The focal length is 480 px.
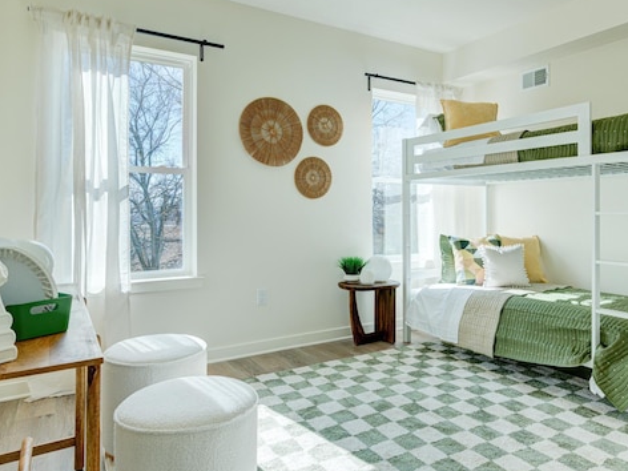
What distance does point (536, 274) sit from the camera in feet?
12.4

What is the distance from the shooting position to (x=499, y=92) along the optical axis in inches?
171

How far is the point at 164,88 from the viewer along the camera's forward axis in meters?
3.40

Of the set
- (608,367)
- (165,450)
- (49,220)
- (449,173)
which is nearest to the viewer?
(165,450)

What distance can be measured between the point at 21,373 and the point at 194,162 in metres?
2.43

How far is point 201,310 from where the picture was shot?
348 cm

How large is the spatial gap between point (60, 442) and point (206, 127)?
85.5 inches

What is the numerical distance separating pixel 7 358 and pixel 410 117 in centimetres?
388

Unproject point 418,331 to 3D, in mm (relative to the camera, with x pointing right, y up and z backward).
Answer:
(934, -854, -4232)

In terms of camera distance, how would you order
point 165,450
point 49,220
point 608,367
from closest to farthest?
point 165,450 < point 608,367 < point 49,220

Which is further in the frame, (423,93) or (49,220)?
(423,93)

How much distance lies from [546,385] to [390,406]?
40.4 inches

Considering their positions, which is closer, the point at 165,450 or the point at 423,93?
the point at 165,450

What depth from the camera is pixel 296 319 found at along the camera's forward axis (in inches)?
152

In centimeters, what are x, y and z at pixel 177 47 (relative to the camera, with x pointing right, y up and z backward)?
(-93, 129, -333)

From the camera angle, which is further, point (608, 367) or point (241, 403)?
point (608, 367)

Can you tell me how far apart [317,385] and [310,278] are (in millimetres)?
1089

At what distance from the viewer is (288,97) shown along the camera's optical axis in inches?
148

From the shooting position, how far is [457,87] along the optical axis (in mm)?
4580

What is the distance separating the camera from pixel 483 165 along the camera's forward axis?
3304 millimetres

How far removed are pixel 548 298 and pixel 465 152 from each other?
3.85 ft

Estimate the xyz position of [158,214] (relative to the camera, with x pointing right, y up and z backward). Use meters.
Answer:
(-1.05, 0.15, -3.41)

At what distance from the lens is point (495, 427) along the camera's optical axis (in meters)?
2.33
